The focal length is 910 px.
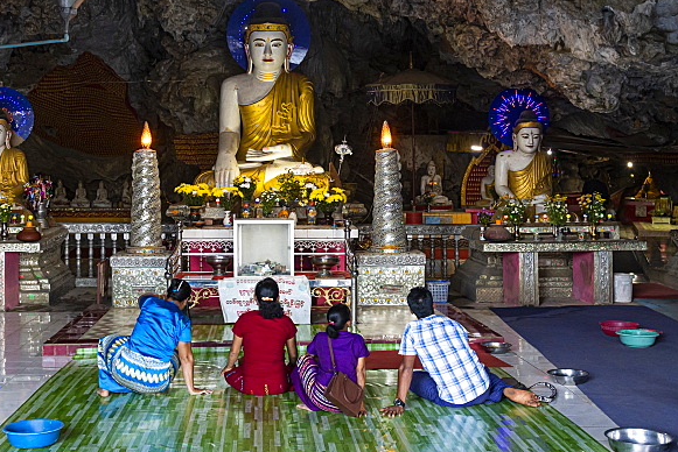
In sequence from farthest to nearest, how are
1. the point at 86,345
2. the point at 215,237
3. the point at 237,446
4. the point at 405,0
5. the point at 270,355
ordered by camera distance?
the point at 405,0, the point at 215,237, the point at 86,345, the point at 270,355, the point at 237,446

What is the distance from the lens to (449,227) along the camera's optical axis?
1410cm

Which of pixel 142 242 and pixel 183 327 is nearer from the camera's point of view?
pixel 183 327

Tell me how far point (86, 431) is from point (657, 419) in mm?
3849

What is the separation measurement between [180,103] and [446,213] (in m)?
5.18

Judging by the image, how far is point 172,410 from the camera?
21.2 feet

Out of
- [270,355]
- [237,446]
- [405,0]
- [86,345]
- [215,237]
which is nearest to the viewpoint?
[237,446]

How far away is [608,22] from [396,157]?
2.97 meters

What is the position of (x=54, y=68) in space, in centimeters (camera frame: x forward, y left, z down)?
(1752, 566, -314)

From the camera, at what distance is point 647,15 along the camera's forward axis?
407 inches

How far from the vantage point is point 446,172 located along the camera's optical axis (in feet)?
65.6

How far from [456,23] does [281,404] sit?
27.2 feet

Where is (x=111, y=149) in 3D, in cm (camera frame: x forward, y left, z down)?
(1948, 498, -167)

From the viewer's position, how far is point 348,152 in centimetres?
1346

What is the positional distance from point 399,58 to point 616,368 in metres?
11.9

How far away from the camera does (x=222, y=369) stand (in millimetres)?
7712

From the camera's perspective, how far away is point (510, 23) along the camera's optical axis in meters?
11.7

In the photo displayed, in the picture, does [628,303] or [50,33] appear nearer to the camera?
[628,303]

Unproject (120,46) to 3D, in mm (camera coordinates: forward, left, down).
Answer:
(16697, 4118, -3399)

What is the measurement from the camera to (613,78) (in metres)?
12.5

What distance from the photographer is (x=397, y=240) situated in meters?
10.9

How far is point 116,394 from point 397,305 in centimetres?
443

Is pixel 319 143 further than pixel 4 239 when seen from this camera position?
Yes
